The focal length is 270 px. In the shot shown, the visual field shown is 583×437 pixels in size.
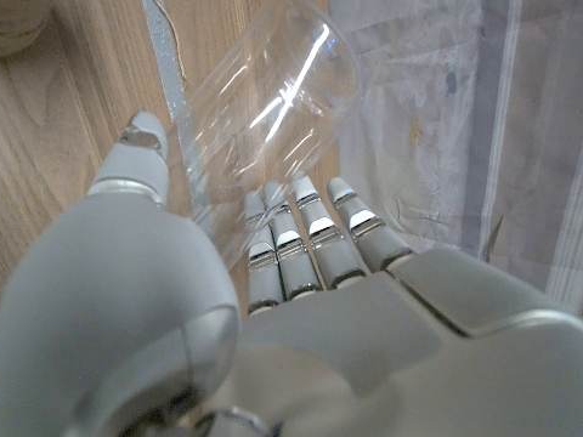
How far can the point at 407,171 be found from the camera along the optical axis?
388mm

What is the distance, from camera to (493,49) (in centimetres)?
29.6

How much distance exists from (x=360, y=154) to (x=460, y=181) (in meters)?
0.136

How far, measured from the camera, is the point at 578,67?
0.266 meters

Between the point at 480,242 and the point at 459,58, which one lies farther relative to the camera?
the point at 480,242

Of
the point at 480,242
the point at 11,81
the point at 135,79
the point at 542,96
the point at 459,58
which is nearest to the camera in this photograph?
the point at 11,81

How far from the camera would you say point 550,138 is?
290 mm

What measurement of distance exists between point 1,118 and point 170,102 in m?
0.112

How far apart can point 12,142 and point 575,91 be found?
44.7 centimetres

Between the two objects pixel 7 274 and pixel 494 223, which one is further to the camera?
pixel 494 223

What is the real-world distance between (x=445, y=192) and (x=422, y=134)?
7.4cm

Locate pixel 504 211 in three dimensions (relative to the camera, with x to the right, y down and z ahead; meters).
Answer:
(0.239, -0.006, 0.331)

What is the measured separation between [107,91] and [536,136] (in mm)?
393

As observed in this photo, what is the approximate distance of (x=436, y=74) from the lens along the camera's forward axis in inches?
13.13

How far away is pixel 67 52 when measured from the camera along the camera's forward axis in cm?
17.2

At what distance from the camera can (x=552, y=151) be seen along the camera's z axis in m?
0.292

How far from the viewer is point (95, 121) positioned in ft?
0.616

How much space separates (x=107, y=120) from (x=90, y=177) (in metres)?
0.042

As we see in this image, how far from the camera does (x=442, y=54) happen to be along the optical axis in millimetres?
323

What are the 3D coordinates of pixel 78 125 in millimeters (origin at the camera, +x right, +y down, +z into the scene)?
(-151, -60, 180)

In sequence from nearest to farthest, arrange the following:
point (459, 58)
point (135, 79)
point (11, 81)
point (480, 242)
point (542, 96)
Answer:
1. point (11, 81)
2. point (135, 79)
3. point (542, 96)
4. point (459, 58)
5. point (480, 242)

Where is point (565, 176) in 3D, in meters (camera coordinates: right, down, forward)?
(0.265, -0.037, 0.292)

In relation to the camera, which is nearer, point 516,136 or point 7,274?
point 7,274
